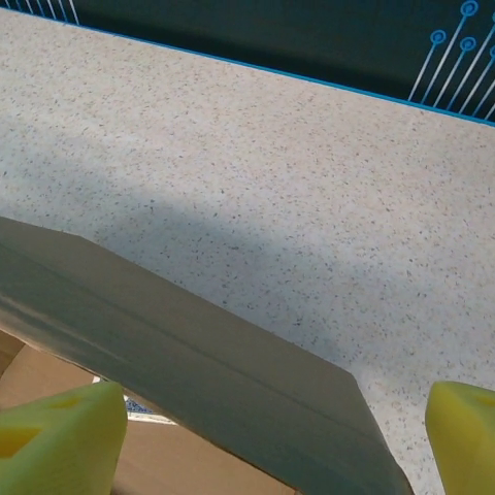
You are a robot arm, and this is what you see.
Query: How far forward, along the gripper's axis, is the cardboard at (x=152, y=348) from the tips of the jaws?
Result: 6.6 centimeters along the approach axis.
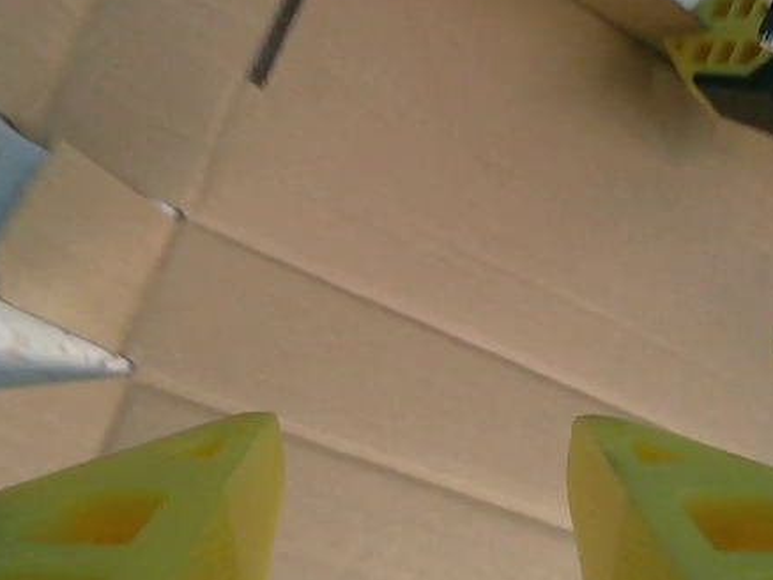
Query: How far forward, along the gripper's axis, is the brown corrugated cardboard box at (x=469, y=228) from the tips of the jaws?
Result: 18.4 centimeters along the approach axis.
